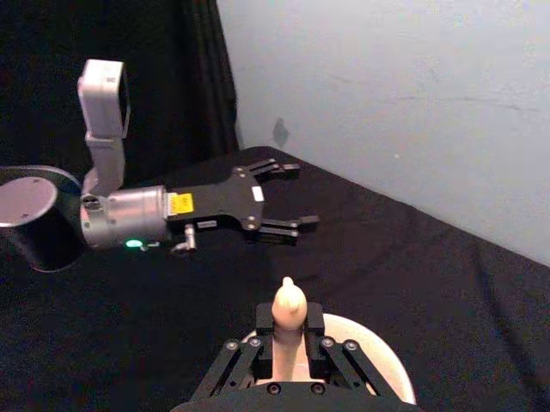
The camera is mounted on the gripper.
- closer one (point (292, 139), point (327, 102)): Point (327, 102)
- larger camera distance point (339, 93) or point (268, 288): Point (339, 93)
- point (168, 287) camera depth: 17.0 inches
